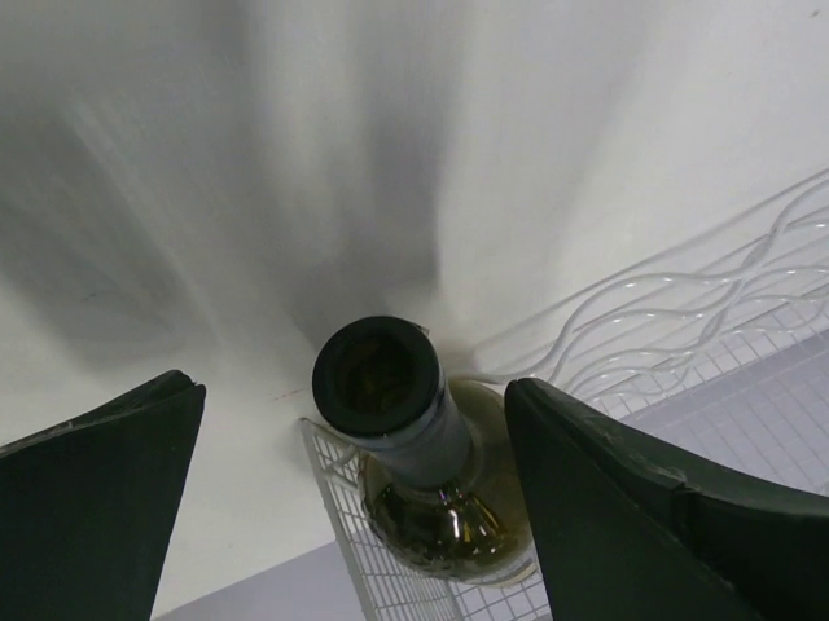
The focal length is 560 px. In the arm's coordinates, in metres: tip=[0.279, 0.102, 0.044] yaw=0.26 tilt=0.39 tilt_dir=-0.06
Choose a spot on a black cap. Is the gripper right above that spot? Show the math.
Black cap: pixel (378, 369)
Spot straight below the gripper: (351, 376)
Gap right in the picture: about 0.004 m
Gap up in the picture: about 0.018 m
Picture right, in the arm's axes = (cos(yaw), sin(yaw)) = (cos(0.26), sin(0.26)) = (0.966, 0.257)
Picture up, in the arm's axes = (-sin(yaw), cos(yaw)) = (-0.257, 0.966)
Move = gap right * picture right + gap up * picture up = 0.004 * (0.966, 0.257) + 0.018 * (-0.257, 0.966) = (-0.001, 0.018) m
Goal = tip + move = (0.279, 0.102) + (-0.001, 0.018) = (0.278, 0.120) m
Distance to move = sqrt((-0.001)^2 + 0.018^2) = 0.018 m
Lined up (within 0.02 m)? 0.018 < 0.02, so yes
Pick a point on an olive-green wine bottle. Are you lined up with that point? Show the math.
Olive-green wine bottle: pixel (424, 423)
Spot straight below the gripper: (351, 376)
Gap right in the picture: about 0.007 m
Gap up in the picture: about 0.019 m (measured in the arm's xy plane; from this camera angle, the point appears below the landing spot)
Picture right, in the arm's axes = (cos(yaw), sin(yaw)) = (cos(0.26), sin(0.26)) = (0.966, 0.257)
Picture up, in the arm's axes = (-sin(yaw), cos(yaw)) = (-0.257, 0.966)
Move = gap right * picture right + gap up * picture up = 0.007 * (0.966, 0.257) + 0.019 * (-0.257, 0.966) = (0.002, 0.020) m
Goal = tip + move = (0.279, 0.102) + (0.002, 0.020) = (0.281, 0.122) m
Distance to move = sqrt(0.002^2 + 0.020^2) = 0.02010 m
Lined up (within 0.02 m)? 0.02010 >= 0.02, so no
